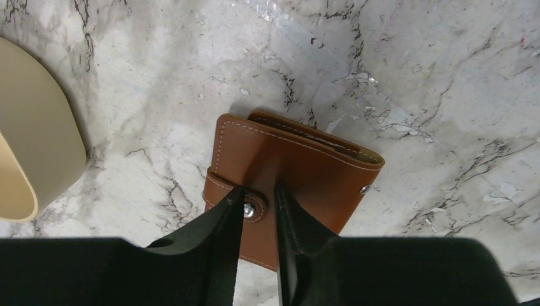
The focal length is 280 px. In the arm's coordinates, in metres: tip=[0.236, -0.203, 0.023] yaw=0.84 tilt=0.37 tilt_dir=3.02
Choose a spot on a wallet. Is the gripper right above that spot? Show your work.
Wallet: at (270, 150)
Spot straight below the gripper: (259, 190)
Gap right in the image ≈ 0.006 m
Gap up in the image ≈ 0.026 m
Image right, in the arm's axes = (cos(yaw), sin(yaw)) = (cos(0.84), sin(0.84)) = (0.667, 0.745)
Image up, in the arm's axes = (-sin(yaw), cos(yaw)) = (-0.745, 0.667)
Move = gap right * image right + gap up * image up = 0.006 * (0.667, 0.745) + 0.026 * (-0.745, 0.667) = (-0.015, 0.022) m
Target = tip + move = (0.236, -0.203) + (-0.015, 0.022) = (0.221, -0.181) m
Distance to move = sqrt((-0.015)^2 + 0.022^2) = 0.027 m
Lined up (within 0.02 m)? 0.027 >= 0.02, so no
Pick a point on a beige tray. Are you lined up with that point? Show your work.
Beige tray: at (42, 148)
Spot straight below the gripper: (259, 190)
Gap right in the image ≈ -0.109 m
Gap up in the image ≈ 0.023 m
Image right, in the arm's axes = (cos(yaw), sin(yaw)) = (cos(0.84), sin(0.84)) = (0.667, 0.745)
Image up, in the arm's axes = (-sin(yaw), cos(yaw)) = (-0.745, 0.667)
Move = gap right * image right + gap up * image up = -0.109 * (0.667, 0.745) + 0.023 * (-0.745, 0.667) = (-0.090, -0.066) m
Target = tip + move = (0.236, -0.203) + (-0.090, -0.066) = (0.146, -0.269) m
Distance to move = sqrt((-0.090)^2 + (-0.066)^2) = 0.112 m
Lined up (within 0.02 m)? 0.112 >= 0.02, so no
